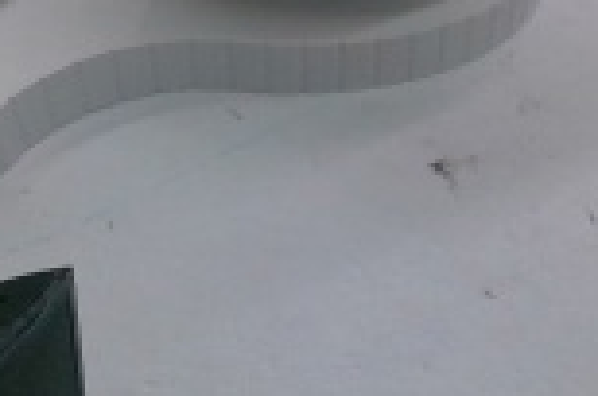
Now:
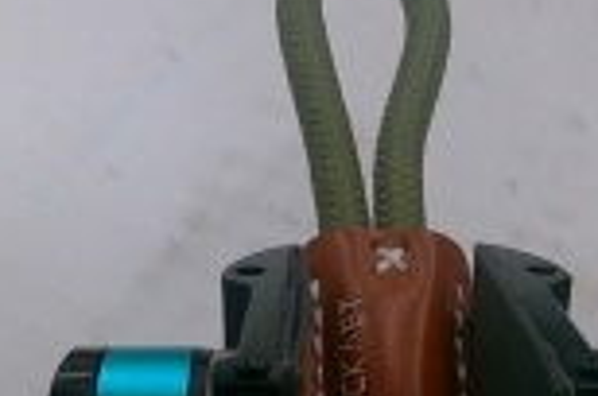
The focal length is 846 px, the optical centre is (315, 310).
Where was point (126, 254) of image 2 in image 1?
out of view
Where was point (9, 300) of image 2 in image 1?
[586, 16]
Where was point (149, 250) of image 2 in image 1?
out of view
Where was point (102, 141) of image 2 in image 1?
out of view
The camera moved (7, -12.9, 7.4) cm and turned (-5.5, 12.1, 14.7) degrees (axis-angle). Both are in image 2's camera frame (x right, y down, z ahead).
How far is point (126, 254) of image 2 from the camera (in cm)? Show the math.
Match in image 1: out of view, so can't triangulate
Estimated depth ≈ 20.1 cm
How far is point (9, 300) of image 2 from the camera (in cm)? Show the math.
Match in image 1: (586, 16)
Lens distortion: small
Corrected for the turn = (586, 16) rotated by (5.5, -12.1, -14.7) degrees = (315, -103)
Shift in y = -103 - 300 = -403 px
Pixels from centre = -103 - 310 = -413 px
Depth = (focal length · move down - pixels from centre · move ahead) / shift = (846 · (-12.9) - (-413) · 7.4) / (-403) = (-10913.4 - (-3056.2)) / (-403) = -7857.2 / (-403) = 19.5 cm
